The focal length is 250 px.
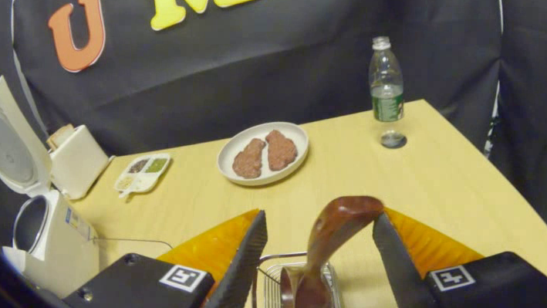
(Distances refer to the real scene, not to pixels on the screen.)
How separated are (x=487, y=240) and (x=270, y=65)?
2.163 ft

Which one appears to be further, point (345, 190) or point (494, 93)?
point (494, 93)

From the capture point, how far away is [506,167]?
0.651 meters

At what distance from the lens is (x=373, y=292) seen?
238mm

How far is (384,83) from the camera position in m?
0.374

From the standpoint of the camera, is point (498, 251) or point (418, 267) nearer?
point (418, 267)

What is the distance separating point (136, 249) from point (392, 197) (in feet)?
1.556

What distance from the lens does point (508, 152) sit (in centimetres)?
62.7

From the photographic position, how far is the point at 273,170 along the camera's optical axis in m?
0.489

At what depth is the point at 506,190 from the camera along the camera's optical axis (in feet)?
0.844

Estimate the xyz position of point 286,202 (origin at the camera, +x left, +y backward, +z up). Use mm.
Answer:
(-20, -415, -94)

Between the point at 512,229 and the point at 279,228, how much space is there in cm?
34.7

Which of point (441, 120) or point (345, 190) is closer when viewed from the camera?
point (345, 190)

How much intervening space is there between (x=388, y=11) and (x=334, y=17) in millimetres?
162

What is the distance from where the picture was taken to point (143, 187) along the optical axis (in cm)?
54.8

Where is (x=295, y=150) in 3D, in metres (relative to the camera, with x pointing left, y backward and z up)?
(-0.045, -0.509, 0.007)

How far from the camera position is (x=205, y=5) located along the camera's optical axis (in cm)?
56.2
